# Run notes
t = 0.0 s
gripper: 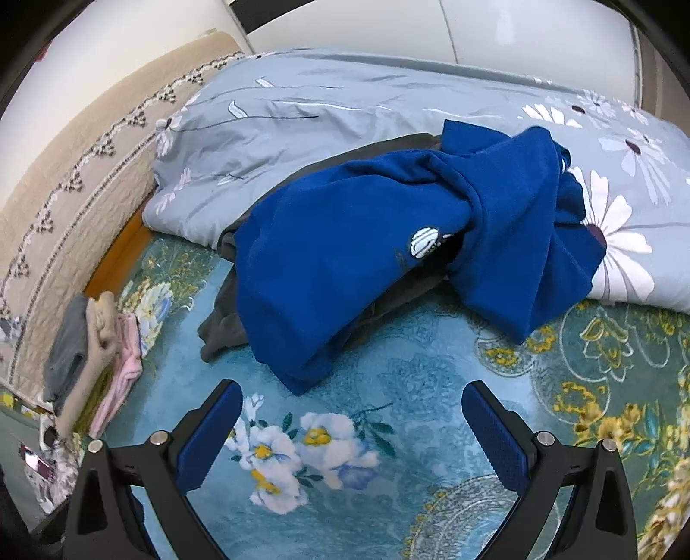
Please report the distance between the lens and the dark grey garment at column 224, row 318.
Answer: Close to 34.1 centimetres.
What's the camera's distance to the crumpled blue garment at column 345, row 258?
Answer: Looks like 21.2 centimetres.
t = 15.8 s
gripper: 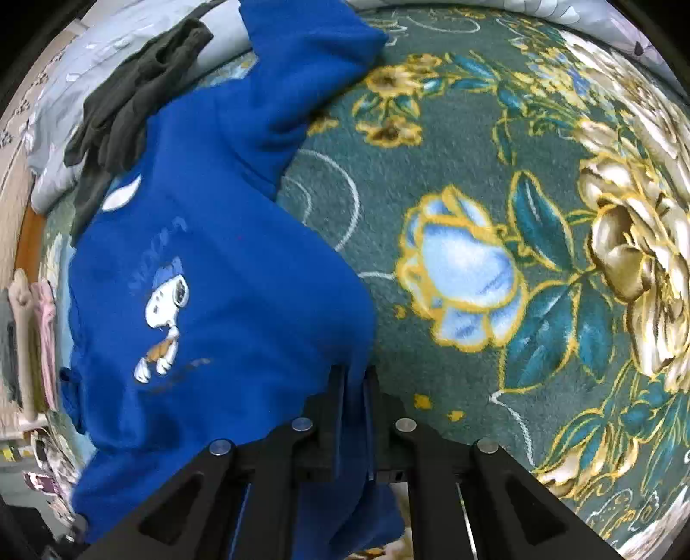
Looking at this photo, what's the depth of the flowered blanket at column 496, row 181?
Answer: Its depth is about 12.8 centimetres.
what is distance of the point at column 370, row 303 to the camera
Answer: I'd estimate 13.3 centimetres.
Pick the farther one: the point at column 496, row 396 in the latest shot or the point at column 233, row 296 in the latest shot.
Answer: the point at column 233, row 296 in the latest shot
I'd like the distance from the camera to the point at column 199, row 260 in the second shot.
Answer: Its depth is about 16.2 centimetres.
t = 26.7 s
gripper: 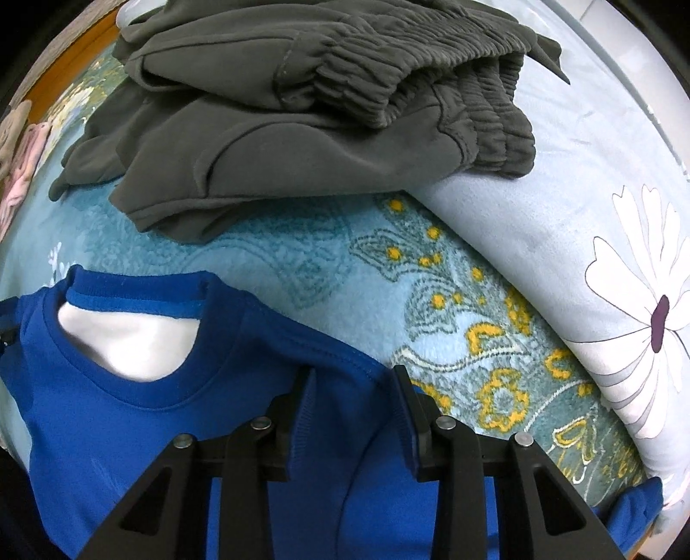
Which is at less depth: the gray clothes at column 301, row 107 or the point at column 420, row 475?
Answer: Pretty sure it's the point at column 420, row 475.
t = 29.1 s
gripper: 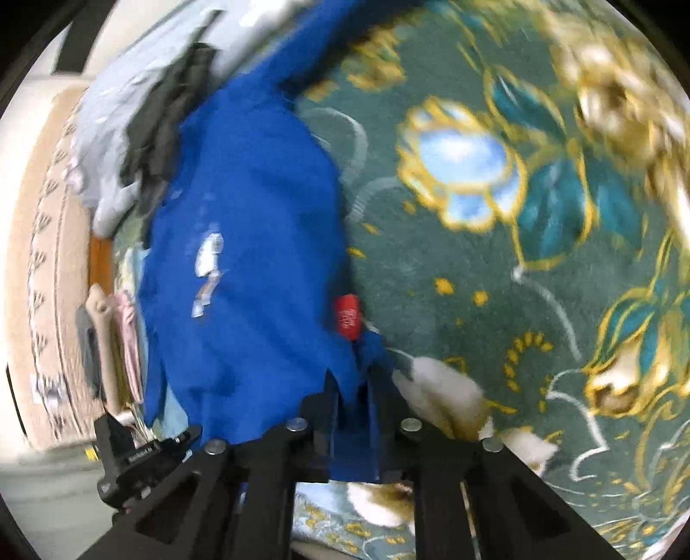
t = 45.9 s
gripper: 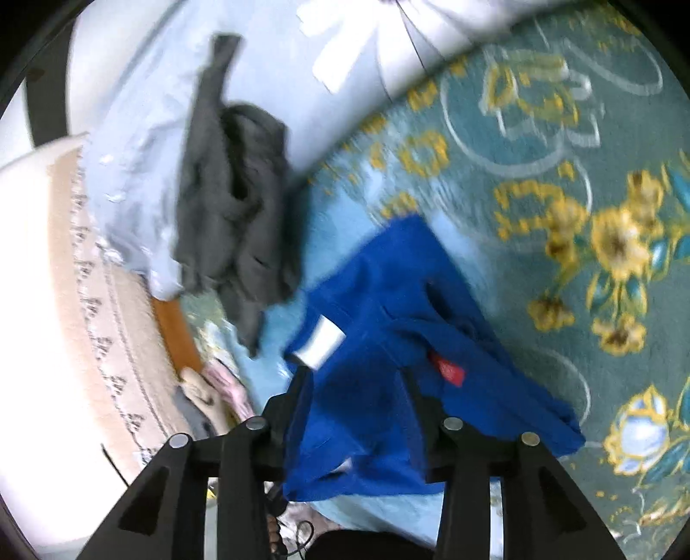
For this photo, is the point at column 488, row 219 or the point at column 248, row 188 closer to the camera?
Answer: The point at column 488, row 219 is nearer the lens.
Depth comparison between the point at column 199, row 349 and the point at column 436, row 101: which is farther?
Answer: The point at column 199, row 349 sits farther back.
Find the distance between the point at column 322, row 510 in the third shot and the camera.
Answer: Its depth is about 10.5 centimetres.
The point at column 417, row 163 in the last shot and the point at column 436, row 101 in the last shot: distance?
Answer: I get 5.1 centimetres.
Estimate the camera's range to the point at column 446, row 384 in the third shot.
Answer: Approximately 14.7 centimetres.
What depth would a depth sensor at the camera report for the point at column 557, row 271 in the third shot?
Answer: That's 11.6 centimetres.
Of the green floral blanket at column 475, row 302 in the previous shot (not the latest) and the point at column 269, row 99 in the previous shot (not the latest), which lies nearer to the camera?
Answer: The green floral blanket at column 475, row 302 in the previous shot (not the latest) is closer.
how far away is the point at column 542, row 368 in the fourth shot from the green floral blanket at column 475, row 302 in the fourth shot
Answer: Looks like 5.3 centimetres.
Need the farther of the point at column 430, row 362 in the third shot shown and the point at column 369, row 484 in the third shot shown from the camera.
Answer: The point at column 430, row 362 in the third shot shown, it's more distant.
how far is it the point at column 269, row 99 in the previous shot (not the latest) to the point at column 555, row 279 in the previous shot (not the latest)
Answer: I get 26.2 centimetres.
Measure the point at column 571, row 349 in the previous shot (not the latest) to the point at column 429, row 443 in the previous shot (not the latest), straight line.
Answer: That's roughly 9.6 centimetres.
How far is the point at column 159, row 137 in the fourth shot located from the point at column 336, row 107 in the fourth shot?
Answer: It comes to 30.6 centimetres.
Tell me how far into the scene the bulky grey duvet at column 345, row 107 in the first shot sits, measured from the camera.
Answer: It's 42.1 centimetres away.
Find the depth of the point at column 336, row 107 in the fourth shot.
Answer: Approximately 16.9 centimetres.
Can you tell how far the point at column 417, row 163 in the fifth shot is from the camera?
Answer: Looks like 16.8 centimetres.
